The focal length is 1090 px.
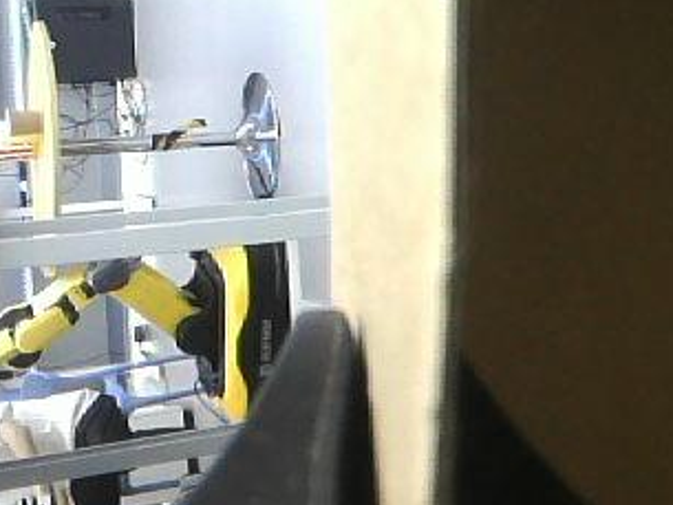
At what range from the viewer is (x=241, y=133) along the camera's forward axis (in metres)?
4.09

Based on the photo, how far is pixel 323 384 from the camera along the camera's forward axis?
10.0 centimetres

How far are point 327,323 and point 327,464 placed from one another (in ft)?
0.09

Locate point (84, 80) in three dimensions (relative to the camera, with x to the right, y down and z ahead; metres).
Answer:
(-1.370, -0.937, 5.909)

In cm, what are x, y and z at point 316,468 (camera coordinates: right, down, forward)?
(-0.1, 1.6, 8.7)

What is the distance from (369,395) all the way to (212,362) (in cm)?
371.6

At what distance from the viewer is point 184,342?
3.77 metres

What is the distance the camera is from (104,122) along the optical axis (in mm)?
5979

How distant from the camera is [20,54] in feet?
19.63

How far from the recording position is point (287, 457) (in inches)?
3.48

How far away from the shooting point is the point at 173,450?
3.45m

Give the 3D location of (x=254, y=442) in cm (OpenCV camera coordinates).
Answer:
(-0.7, 1.5, 9.1)

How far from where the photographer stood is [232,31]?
4.09m

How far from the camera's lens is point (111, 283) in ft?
11.98

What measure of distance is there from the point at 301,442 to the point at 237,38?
4048 mm
